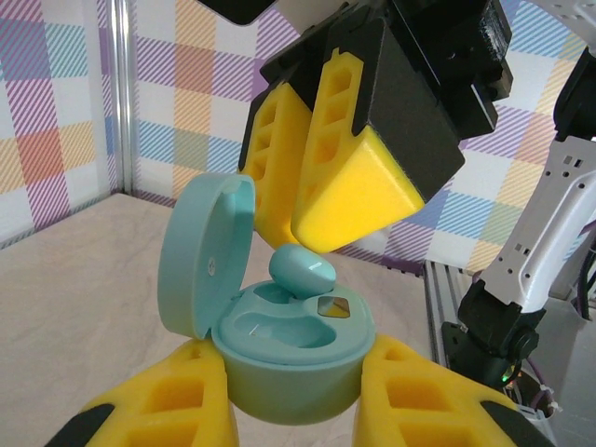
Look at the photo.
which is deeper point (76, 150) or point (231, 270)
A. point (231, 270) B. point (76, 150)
B. point (76, 150)
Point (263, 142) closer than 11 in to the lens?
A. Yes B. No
A. Yes
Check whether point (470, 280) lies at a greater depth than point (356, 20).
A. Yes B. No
A. Yes
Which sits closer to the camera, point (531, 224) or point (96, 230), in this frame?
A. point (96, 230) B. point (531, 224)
B. point (531, 224)
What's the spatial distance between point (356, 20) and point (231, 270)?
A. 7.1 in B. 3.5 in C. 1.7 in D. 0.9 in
B. 3.5 in
